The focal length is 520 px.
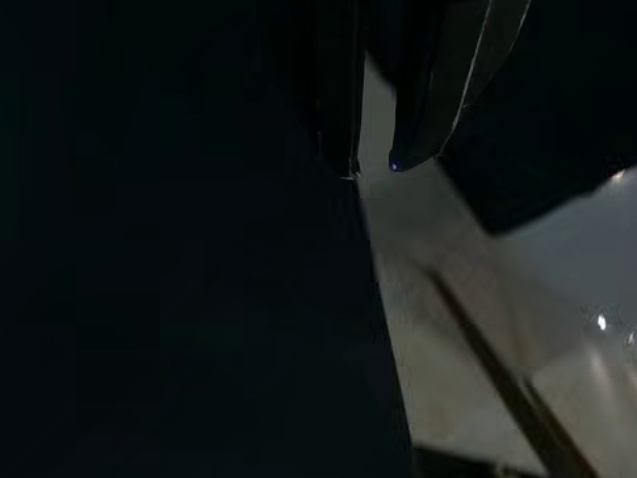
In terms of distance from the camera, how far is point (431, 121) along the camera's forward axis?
8.3 centimetres

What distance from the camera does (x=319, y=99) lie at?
0.08 meters

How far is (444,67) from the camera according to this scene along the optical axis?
7.4 centimetres

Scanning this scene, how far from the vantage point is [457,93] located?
0.254 feet

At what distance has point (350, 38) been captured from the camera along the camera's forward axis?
0.07 m

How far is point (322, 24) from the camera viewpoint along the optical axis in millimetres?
69
